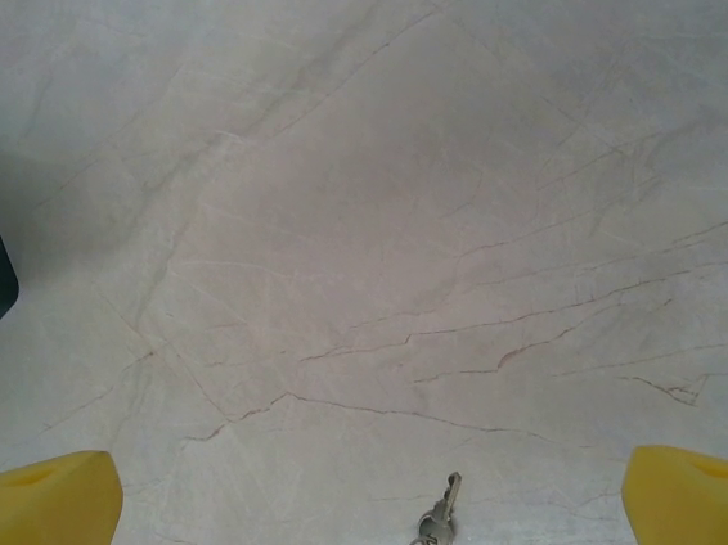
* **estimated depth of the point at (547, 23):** 0.171 m.
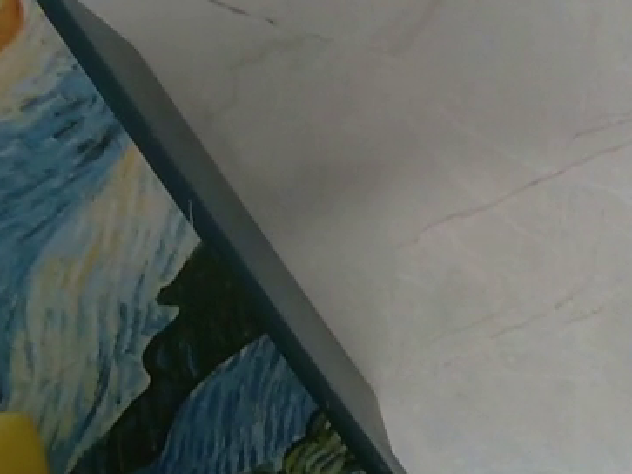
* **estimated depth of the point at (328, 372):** 0.099 m.
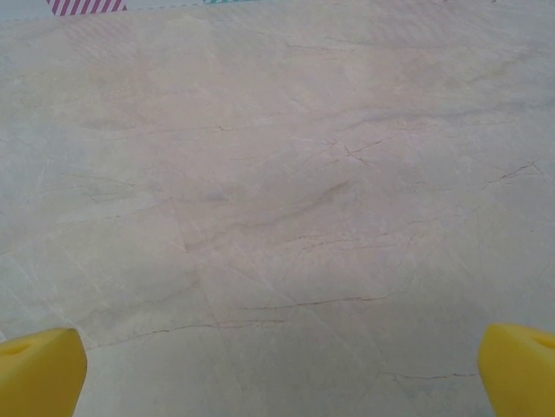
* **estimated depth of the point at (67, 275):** 0.201 m.
